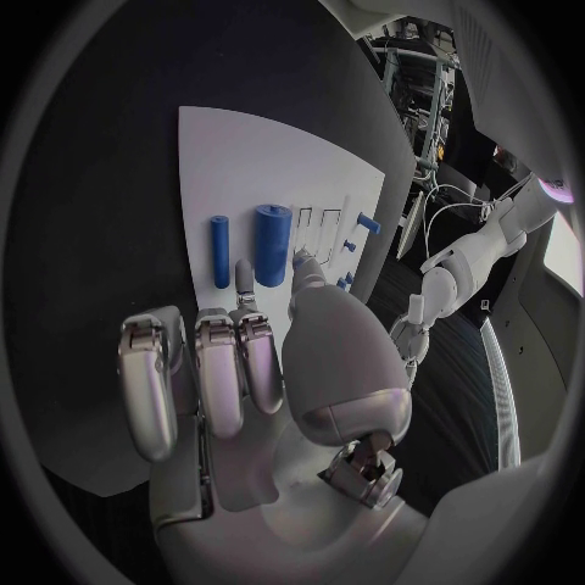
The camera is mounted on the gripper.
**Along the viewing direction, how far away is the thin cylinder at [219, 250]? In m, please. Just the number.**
0.121

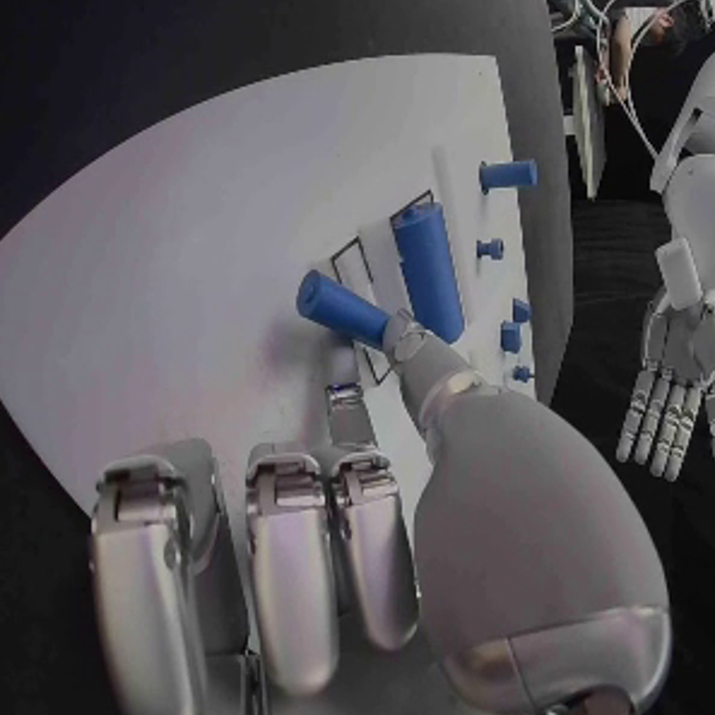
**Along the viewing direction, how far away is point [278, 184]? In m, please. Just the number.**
0.127

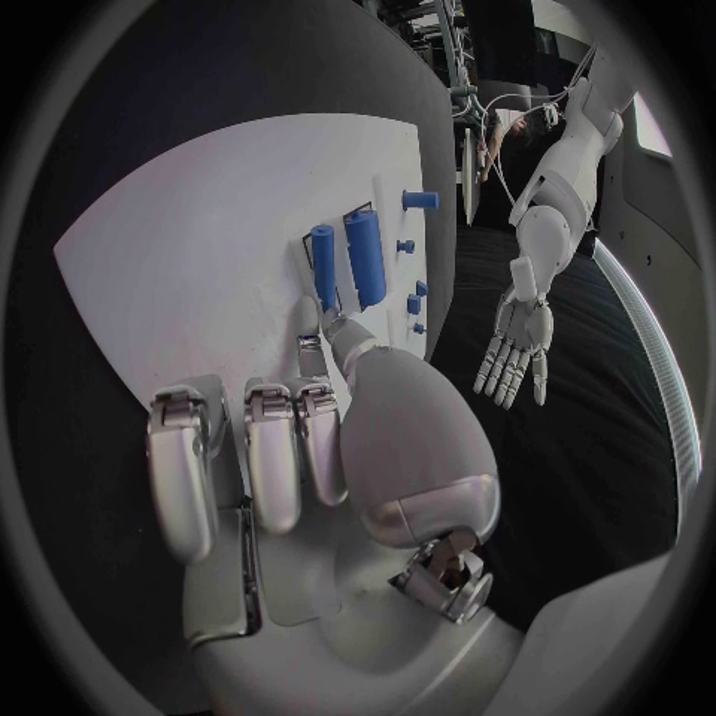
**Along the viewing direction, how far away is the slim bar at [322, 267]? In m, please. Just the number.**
0.122

